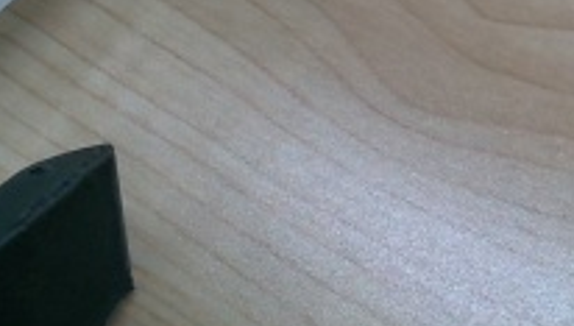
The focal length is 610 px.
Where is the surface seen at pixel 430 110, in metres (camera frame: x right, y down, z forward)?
(0.032, -0.012, 0.133)

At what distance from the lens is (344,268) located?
125 millimetres

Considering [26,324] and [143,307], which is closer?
[26,324]

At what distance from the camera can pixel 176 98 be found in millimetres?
142

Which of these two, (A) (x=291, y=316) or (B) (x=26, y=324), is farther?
(A) (x=291, y=316)

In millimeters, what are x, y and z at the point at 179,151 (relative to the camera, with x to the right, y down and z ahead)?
(-23, -3, 138)

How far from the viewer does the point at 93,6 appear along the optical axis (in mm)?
153

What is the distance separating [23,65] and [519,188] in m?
0.117

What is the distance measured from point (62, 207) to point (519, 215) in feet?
0.287

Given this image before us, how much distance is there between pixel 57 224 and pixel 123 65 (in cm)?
7.3

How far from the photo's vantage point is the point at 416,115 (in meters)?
0.133

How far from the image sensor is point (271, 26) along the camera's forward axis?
0.145 m

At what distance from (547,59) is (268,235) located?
0.244ft

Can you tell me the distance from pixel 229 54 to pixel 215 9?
1.3cm

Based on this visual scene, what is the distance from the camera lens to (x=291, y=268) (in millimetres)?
126

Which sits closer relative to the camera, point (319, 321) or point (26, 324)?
point (26, 324)

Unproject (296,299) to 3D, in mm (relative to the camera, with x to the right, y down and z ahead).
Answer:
(2, 27, 124)

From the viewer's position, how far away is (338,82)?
0.452ft

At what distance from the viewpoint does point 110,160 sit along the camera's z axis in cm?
9.1

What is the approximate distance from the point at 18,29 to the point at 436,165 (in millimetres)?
105

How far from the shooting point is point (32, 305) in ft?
0.255
